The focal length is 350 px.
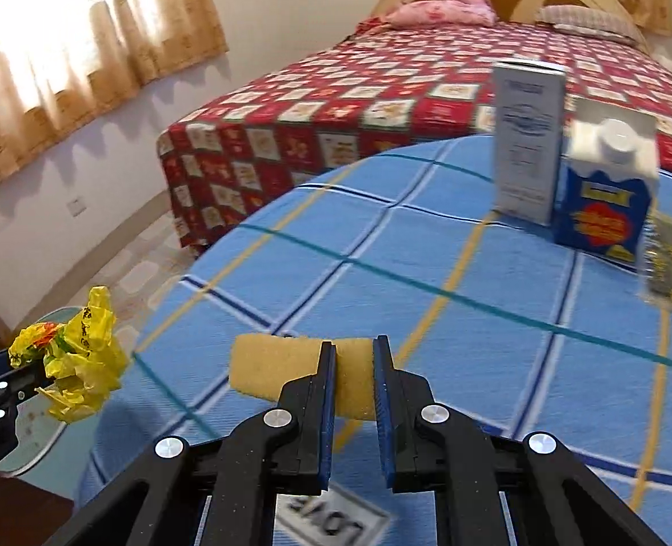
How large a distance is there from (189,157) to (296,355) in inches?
38.29

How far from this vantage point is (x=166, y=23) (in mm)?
1400

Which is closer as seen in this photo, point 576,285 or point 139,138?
point 576,285

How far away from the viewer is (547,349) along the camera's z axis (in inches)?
7.06

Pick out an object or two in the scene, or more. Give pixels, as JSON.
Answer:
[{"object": "sponge", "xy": [291, 373]}]

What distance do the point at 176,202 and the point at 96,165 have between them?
808 millimetres

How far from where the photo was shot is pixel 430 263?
252mm

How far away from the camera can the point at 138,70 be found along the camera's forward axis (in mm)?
1353

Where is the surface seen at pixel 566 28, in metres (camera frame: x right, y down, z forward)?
(1.213, -1.289, 1.226)

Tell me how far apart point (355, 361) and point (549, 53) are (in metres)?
1.200

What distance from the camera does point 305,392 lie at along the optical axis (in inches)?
3.48

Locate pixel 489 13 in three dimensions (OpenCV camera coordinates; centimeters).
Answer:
(85.2, -145.8, 144.5)

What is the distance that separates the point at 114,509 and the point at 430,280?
0.742 feet

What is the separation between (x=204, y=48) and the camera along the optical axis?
1663 millimetres

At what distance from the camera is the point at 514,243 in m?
0.238

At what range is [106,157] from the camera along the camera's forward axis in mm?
1467

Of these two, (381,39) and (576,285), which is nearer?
(576,285)
